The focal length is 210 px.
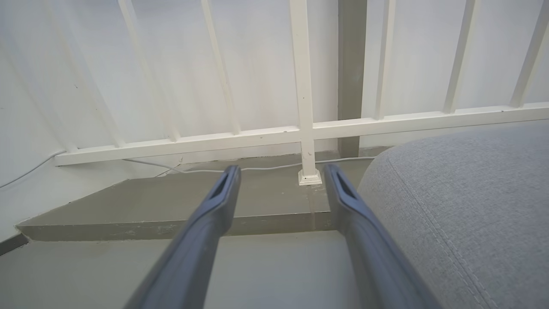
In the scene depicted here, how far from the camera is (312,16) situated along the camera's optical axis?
68.0 cm

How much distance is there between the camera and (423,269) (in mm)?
186

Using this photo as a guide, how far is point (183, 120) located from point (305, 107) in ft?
1.82

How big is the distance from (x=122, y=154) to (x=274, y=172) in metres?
0.50

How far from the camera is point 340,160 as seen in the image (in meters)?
0.77

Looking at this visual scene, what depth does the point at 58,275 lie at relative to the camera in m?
0.56

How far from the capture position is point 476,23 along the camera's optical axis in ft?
1.49

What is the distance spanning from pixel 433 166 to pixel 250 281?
1.480ft

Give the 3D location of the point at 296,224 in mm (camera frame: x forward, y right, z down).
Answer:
(578, 59, 198)

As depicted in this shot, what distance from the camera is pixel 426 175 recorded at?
9.62 inches

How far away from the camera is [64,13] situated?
0.50 meters

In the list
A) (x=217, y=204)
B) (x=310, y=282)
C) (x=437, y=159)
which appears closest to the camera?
(x=217, y=204)

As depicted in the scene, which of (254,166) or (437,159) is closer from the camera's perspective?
(437,159)

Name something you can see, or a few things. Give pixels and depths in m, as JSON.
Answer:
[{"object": "seat", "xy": [463, 206], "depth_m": 0.194}, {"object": "white railing", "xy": [300, 85], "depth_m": 0.537}]

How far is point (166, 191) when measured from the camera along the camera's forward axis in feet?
2.42

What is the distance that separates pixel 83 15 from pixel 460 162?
1.08m

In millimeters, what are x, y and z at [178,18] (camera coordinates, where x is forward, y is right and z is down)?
(691, -326, -453)

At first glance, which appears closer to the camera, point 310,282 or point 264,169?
point 310,282
